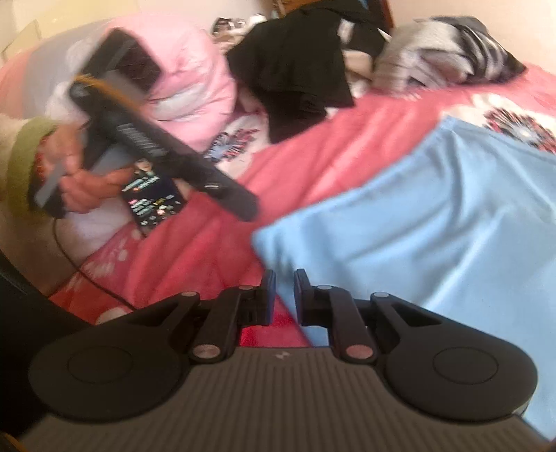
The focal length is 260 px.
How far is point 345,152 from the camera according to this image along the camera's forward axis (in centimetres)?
27.1

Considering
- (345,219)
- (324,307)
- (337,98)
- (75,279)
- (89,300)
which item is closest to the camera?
(324,307)

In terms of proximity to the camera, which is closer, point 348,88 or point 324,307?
point 324,307

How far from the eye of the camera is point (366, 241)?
0.591ft

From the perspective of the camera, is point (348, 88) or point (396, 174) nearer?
point (396, 174)

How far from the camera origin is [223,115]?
42.1 cm

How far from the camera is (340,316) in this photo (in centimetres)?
7.4

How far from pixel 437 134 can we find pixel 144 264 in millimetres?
358

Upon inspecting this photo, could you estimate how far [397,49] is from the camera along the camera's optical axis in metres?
0.323

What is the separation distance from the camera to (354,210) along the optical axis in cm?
20.4

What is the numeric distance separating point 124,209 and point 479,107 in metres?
0.538

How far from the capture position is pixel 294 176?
0.279 m

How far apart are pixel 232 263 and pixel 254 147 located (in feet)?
0.704

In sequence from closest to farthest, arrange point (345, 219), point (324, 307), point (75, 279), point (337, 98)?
point (324, 307) → point (345, 219) → point (75, 279) → point (337, 98)

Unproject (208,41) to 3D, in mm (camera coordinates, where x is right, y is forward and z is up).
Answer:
(-114, 323, 270)

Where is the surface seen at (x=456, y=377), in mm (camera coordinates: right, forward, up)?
(39, 39, -36)

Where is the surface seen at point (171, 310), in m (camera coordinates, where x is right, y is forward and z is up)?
(-0.037, 0.076, -0.031)

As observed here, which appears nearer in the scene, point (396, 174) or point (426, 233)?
point (426, 233)

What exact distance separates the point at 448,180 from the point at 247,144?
0.971ft

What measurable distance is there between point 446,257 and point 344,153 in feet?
0.530

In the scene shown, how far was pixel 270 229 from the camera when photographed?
0.657 ft

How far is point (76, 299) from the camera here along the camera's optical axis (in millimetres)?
247

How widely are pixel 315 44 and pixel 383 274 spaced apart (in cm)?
40.3
